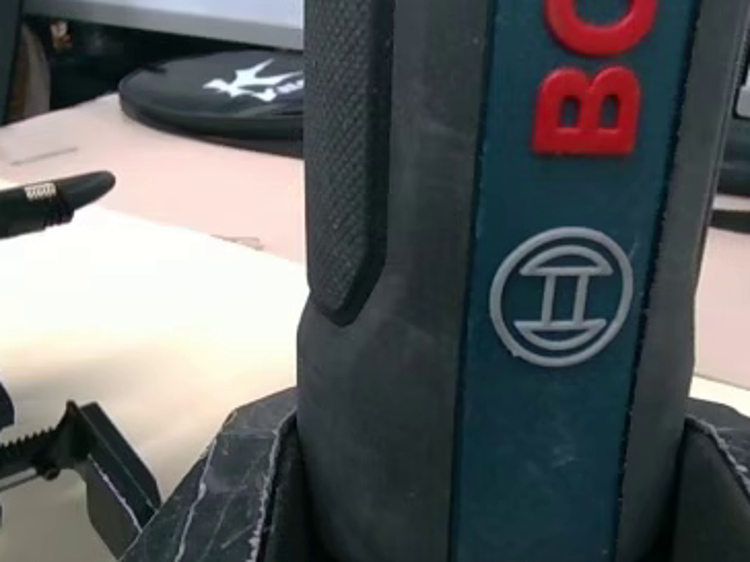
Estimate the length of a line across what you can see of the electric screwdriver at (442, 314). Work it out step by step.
True span ~ 3.3 cm
Edge pixels: (305, 312), (690, 320)
Span in pixels = sqrt((690 - 305)**2 + (320 - 312)**2) = 385 px
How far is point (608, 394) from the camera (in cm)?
6.8
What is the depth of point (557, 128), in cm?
6.0
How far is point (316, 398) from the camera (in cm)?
7.3
